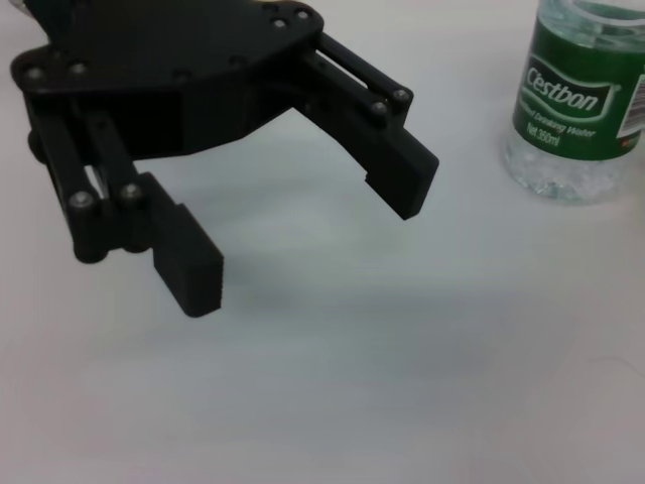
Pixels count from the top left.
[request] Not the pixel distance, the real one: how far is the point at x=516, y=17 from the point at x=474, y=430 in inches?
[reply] 13.4 inches
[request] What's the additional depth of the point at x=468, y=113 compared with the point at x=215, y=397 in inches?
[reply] 5.3 inches
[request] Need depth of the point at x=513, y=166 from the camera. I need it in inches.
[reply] 12.3 inches
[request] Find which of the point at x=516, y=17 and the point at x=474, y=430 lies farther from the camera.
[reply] the point at x=516, y=17
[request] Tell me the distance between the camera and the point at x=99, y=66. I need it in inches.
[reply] 6.3 inches
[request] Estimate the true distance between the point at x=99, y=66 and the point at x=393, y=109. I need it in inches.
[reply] 3.3 inches
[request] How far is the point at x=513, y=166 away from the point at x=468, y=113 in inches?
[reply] 2.5 inches
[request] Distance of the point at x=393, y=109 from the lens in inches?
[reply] 7.4 inches
